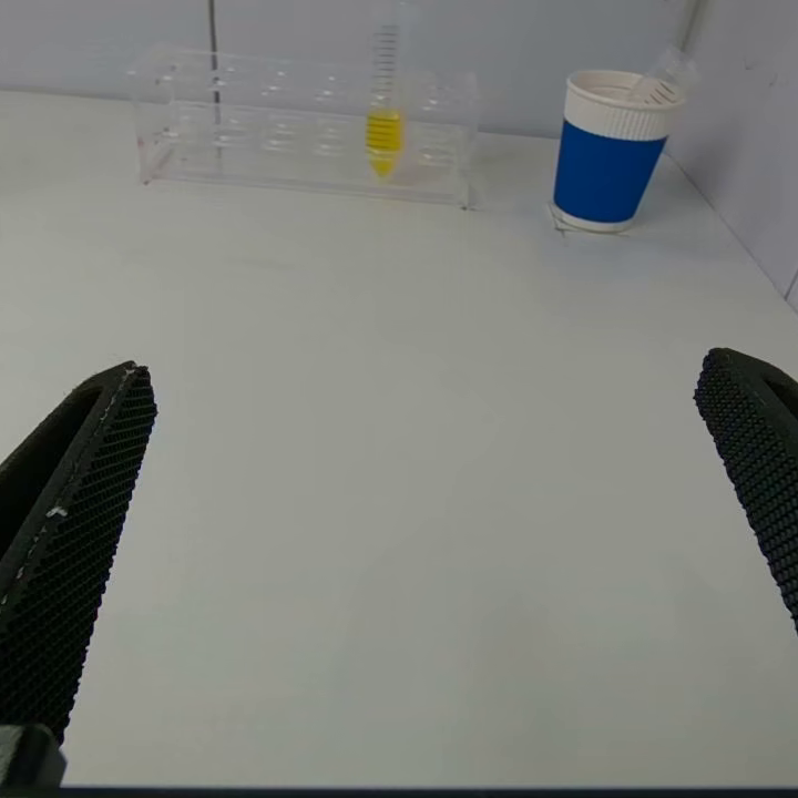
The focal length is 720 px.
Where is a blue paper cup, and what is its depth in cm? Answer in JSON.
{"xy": [613, 125], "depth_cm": 45.3}
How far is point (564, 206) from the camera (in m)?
0.505
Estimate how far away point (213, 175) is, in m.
0.526
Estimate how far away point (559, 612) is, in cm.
25.4
